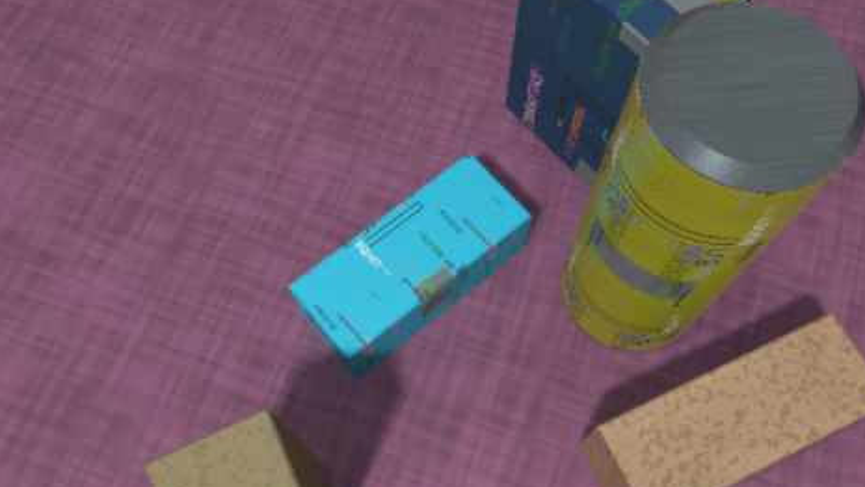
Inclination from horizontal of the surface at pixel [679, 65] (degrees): 0 degrees
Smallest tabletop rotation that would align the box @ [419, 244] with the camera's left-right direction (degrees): 40 degrees
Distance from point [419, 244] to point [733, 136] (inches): 5 in
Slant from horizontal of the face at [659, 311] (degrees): 90 degrees
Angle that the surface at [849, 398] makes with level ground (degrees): 0 degrees
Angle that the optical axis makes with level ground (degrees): 66 degrees
